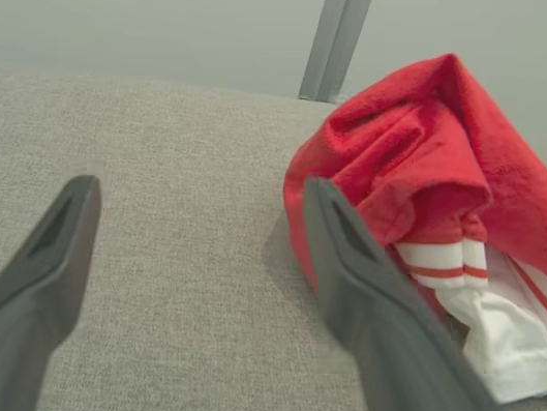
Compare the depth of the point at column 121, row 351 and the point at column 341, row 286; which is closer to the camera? the point at column 341, row 286
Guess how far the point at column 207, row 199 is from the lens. 0.306 metres
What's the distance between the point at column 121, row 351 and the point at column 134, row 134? 0.179 metres
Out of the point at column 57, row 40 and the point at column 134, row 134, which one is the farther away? the point at column 57, row 40
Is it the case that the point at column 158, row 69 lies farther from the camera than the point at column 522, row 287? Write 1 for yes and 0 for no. 1
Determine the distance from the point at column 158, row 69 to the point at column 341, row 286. 0.734 metres
